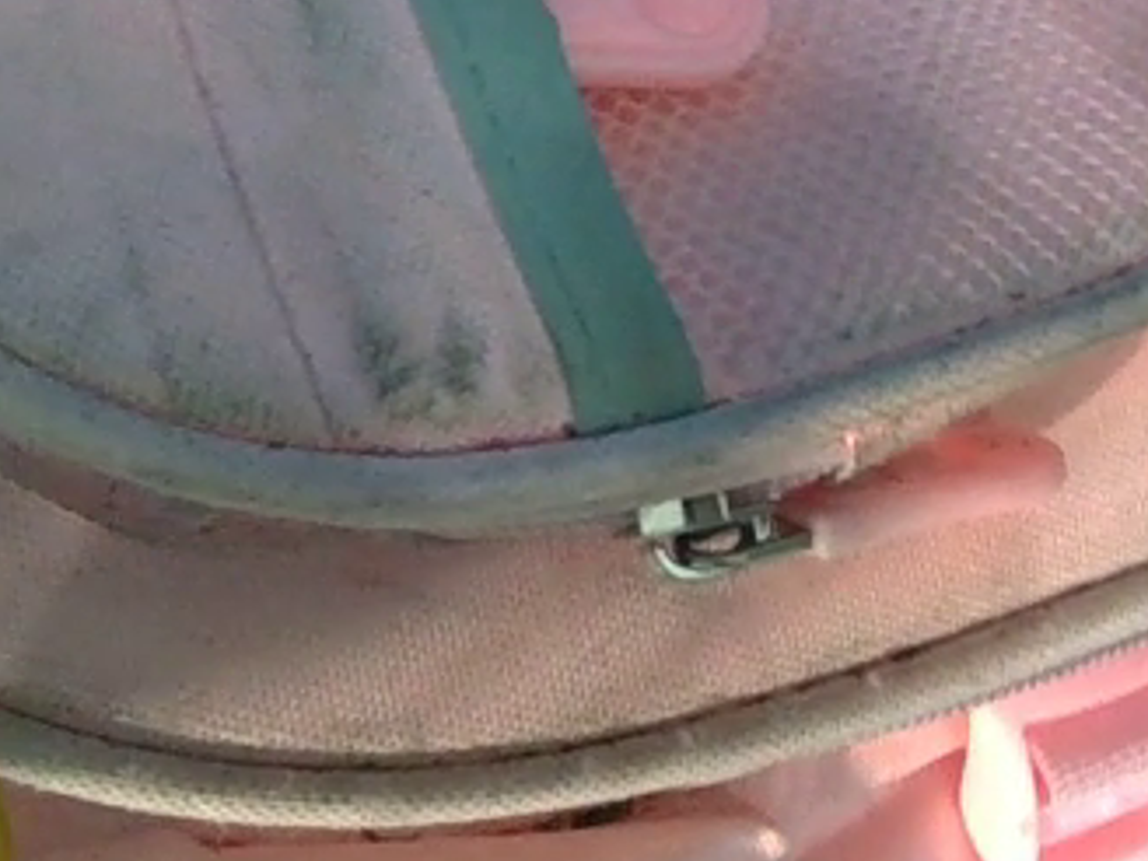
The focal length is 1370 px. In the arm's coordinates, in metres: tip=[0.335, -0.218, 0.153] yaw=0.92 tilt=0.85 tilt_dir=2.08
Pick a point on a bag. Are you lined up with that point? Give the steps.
Bag: at (439, 197)
Where the gripper would land if lowered straight down: (548, 789)
Gap right in the image: about -0.018 m
Gap up in the image: about 0.043 m
Image right, in the arm's axes = (cos(yaw), sin(yaw)) = (cos(0.92), sin(0.92)) = (0.606, 0.796)
Image up, in the arm's axes = (-sin(yaw), cos(yaw)) = (-0.796, 0.606)
Move = gap right * image right + gap up * image up = -0.018 * (0.606, 0.796) + 0.043 * (-0.796, 0.606) = (-0.045, 0.012) m
New position = tip + move = (0.335, -0.218) + (-0.045, 0.012) = (0.290, -0.206) m
Length of the move = sqrt((-0.045)^2 + 0.012^2) = 0.047 m
Lined up (within 0.02 m)? 0.047 >= 0.02, so no
